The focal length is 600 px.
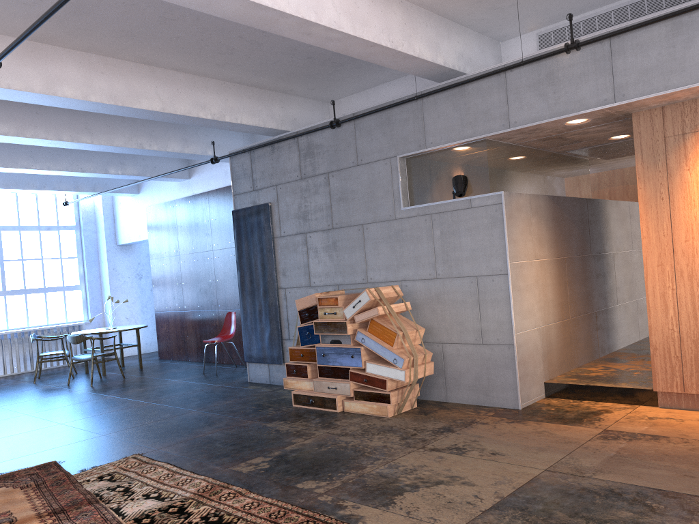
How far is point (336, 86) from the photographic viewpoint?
8.11 m

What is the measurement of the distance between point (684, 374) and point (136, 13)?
5871mm

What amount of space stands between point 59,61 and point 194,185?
530 cm

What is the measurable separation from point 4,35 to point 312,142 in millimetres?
3370

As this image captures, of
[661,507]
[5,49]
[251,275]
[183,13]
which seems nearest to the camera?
[661,507]

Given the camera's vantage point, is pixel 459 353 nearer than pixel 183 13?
No

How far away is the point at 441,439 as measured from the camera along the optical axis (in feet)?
16.8

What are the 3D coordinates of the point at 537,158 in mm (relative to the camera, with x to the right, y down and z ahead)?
(1861, -1338, 6936)

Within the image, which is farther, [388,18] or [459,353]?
[459,353]

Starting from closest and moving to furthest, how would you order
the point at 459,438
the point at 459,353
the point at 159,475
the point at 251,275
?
the point at 159,475 → the point at 459,438 → the point at 459,353 → the point at 251,275

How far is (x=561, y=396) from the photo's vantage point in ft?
20.4

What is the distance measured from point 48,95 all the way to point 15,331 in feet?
25.6

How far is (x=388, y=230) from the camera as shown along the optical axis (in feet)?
22.6

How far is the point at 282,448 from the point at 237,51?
420cm

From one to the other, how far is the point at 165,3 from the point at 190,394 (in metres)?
4.99

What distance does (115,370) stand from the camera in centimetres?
1128

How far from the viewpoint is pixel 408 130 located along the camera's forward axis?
21.7 feet

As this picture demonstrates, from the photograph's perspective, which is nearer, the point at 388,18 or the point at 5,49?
the point at 5,49

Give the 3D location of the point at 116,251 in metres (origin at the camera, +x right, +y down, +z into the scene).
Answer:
(-5.77, -0.53, 13.48)

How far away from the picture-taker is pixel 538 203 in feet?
21.2

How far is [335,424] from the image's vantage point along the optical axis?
5961mm

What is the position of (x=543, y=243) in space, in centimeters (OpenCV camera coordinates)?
(180, -34, 648)

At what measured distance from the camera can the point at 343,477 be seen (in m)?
4.39
